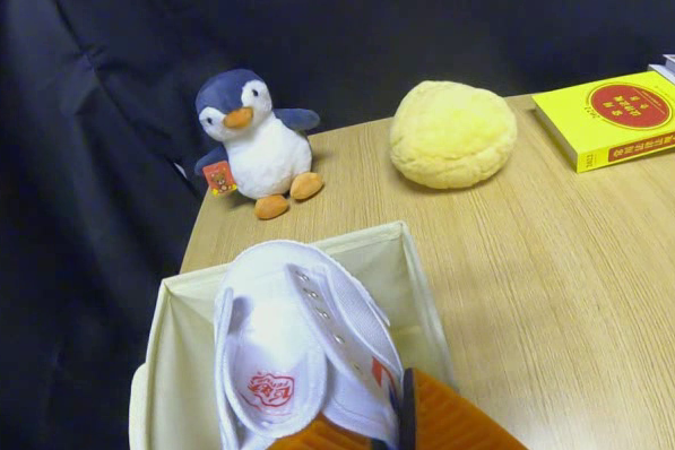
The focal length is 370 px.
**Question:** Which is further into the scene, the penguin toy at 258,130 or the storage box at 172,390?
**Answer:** the penguin toy

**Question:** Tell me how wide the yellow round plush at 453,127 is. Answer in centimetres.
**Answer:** 15.3cm

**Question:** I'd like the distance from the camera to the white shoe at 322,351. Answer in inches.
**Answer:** 4.8in

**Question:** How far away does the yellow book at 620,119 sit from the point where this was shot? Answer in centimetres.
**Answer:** 44.1cm

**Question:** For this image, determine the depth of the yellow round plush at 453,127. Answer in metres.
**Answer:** 0.406m

